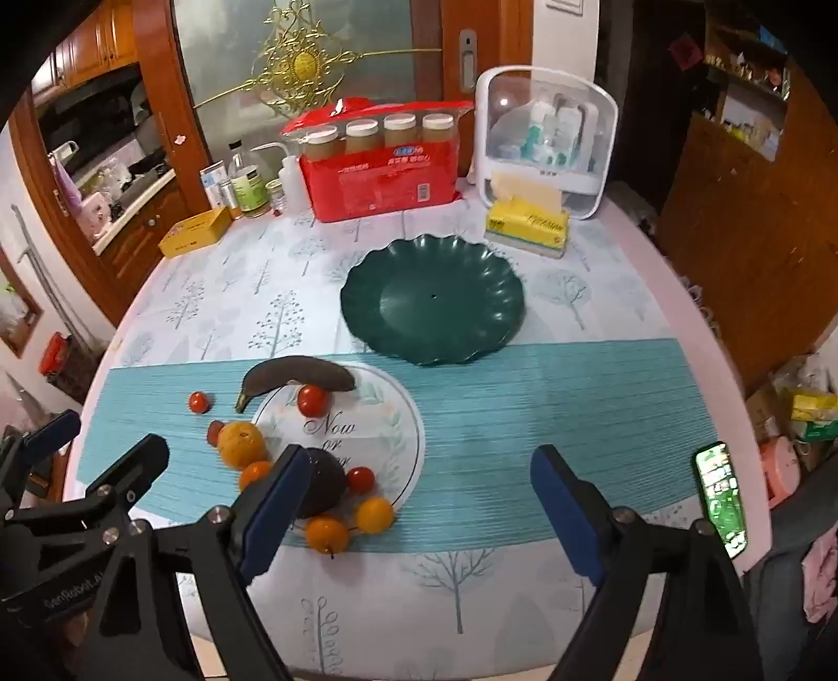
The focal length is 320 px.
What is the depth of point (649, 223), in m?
1.789
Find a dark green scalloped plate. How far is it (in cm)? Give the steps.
Location: (429, 299)
Edges: (341, 305), (523, 293)
Apparent size = √((523 − 341)² + (305 − 293)²) = 182 px
Actual size ≈ 23.9 cm
Distance from the camera = focal length × actual size ÷ apparent size = 320 × 23.9 ÷ 182 = 42.0 cm
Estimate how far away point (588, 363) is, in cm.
36.2
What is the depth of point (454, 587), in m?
0.234
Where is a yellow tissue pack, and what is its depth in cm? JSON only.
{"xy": [516, 218], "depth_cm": 46.1}
